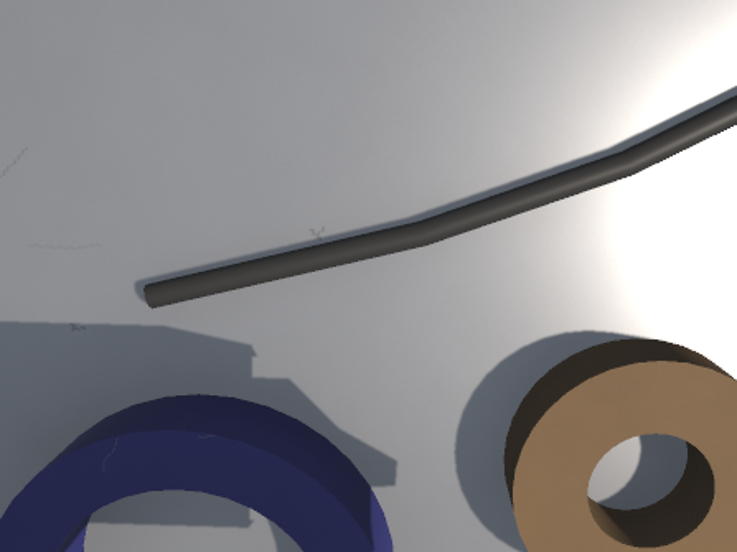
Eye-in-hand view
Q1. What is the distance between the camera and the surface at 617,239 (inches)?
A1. about 7.2 in

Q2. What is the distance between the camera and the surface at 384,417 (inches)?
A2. about 7.7 in

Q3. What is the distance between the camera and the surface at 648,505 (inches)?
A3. about 7.8 in

